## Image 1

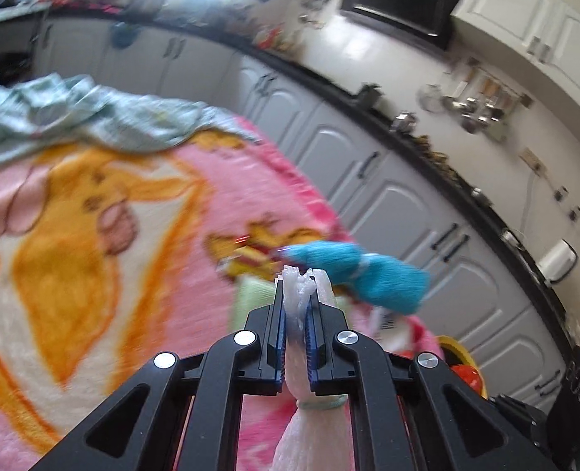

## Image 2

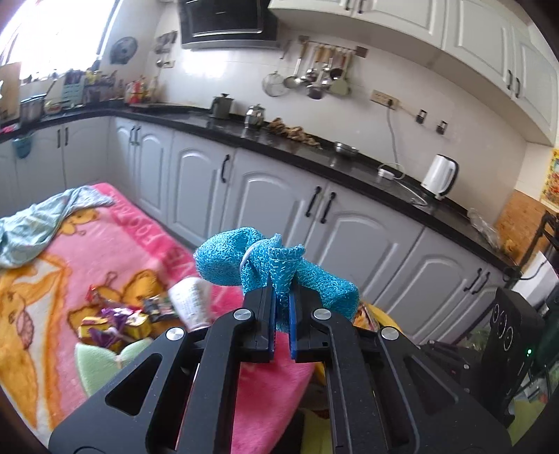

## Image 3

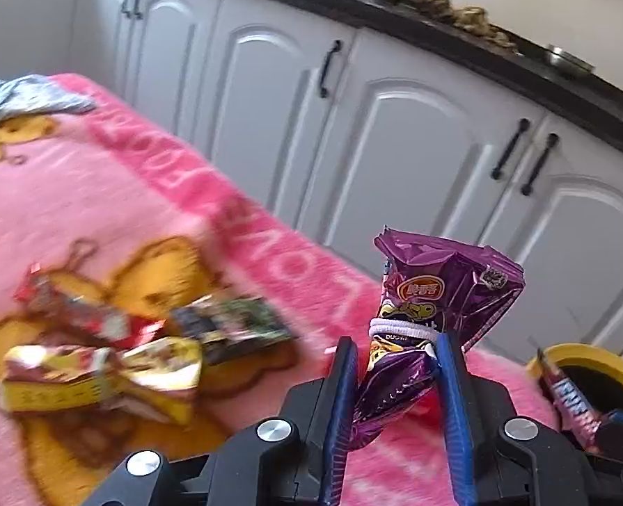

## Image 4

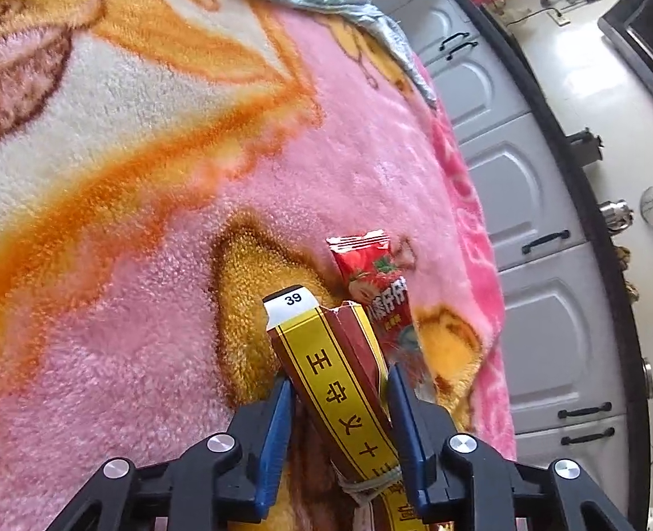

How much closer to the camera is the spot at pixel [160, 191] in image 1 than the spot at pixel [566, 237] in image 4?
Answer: 35.6 centimetres
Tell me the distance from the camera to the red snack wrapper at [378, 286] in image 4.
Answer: about 15.4 centimetres
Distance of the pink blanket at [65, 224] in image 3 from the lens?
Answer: about 32.4 centimetres
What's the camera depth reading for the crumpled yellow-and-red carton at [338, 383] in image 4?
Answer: about 10.9 centimetres
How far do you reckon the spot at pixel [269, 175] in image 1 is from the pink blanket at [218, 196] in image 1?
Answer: about 15.9 centimetres
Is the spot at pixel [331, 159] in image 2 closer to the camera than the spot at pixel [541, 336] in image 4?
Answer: no
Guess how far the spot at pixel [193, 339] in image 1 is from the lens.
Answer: about 20.8 centimetres
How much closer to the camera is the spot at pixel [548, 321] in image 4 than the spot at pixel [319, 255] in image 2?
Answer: 19.3 centimetres
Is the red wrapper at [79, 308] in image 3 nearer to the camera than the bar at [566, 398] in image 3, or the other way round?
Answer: the bar
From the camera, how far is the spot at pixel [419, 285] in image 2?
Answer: about 73.2 centimetres
